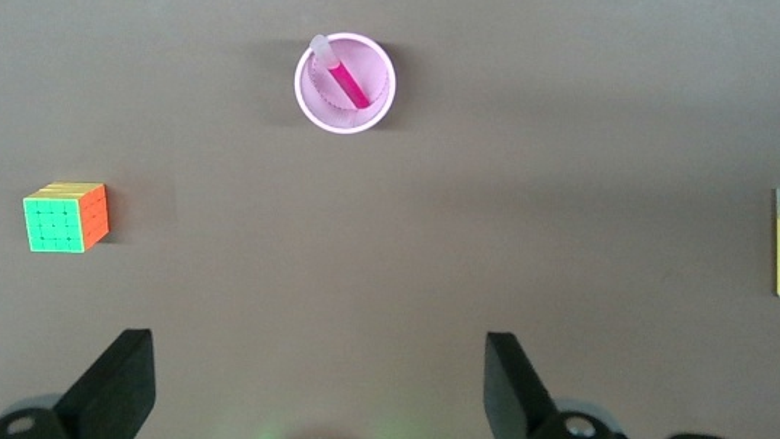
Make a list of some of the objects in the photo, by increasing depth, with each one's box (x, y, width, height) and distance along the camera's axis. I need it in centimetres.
- pink marker: [309, 35, 61, 74], 49.3 cm
- rubik's cube: [23, 182, 86, 71], 59.2 cm
- pink cup: [295, 32, 102, 102], 59.5 cm

